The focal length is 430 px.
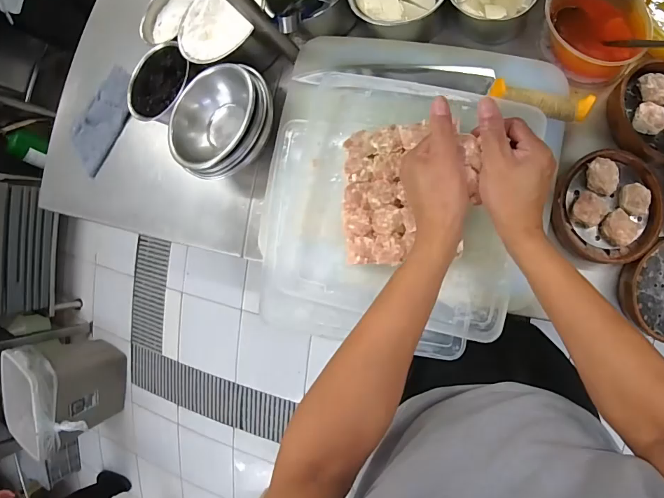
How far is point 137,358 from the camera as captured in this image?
174.9cm

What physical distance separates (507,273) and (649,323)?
0.21 m

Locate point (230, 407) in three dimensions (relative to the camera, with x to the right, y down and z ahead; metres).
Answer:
(-0.431, 0.618, 1.618)

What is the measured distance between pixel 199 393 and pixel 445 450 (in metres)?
1.55

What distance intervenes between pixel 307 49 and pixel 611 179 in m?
0.46

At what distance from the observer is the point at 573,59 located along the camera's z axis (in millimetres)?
496

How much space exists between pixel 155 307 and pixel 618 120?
5.720ft

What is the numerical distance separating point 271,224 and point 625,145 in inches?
19.46

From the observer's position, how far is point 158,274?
67.78 inches

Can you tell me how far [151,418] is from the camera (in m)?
1.69

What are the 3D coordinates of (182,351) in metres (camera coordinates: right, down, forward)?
(-0.636, 0.409, 1.679)

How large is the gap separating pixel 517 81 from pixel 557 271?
287mm

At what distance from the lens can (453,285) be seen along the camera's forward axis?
20.98 inches

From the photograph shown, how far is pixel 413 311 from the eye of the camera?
376 millimetres

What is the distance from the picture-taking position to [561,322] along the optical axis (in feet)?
1.13

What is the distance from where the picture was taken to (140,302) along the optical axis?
5.743 ft

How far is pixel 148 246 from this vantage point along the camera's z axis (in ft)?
5.67

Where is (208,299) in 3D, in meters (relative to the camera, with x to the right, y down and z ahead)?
(-0.482, 0.186, 1.614)
